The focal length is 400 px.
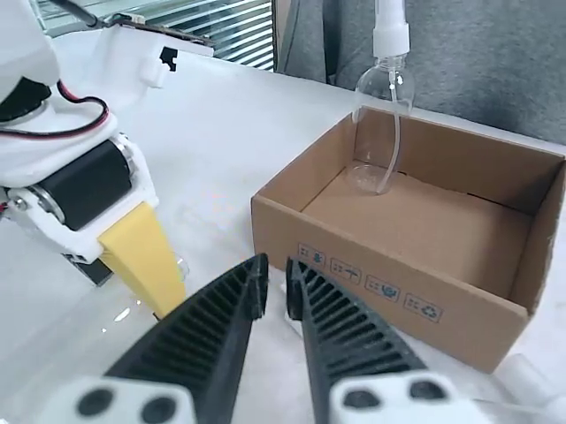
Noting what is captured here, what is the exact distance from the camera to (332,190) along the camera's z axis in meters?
0.33

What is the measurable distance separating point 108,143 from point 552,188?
0.890 feet

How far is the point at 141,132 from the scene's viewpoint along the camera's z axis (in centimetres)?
39.6

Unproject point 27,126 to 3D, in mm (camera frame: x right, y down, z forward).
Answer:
(-89, -29, 134)

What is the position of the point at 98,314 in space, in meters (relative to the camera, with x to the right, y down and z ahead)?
(-0.112, 0.059, 0.232)

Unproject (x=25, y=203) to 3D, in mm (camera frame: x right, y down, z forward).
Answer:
(-87, -3, 131)

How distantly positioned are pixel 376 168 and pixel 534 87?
0.586ft

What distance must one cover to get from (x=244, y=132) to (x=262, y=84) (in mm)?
114

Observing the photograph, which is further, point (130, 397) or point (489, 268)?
point (489, 268)

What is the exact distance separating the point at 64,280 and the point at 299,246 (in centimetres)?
14.9

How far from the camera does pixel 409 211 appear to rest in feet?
1.01

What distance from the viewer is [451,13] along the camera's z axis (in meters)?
0.38

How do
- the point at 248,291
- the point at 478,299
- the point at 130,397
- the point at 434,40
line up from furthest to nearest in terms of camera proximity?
the point at 434,40 > the point at 478,299 > the point at 248,291 > the point at 130,397

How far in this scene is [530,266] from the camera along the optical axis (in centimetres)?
22.9

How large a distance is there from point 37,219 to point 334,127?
217mm

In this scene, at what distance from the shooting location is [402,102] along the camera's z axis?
0.898ft

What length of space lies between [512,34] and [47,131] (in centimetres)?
38.1

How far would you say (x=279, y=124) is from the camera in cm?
41.4

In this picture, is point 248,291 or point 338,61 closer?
point 248,291

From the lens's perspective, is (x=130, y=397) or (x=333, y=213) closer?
(x=130, y=397)

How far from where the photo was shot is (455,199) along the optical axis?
319 millimetres

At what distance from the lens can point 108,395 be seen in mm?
69

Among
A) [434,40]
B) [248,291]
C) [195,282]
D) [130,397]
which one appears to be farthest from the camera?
[434,40]
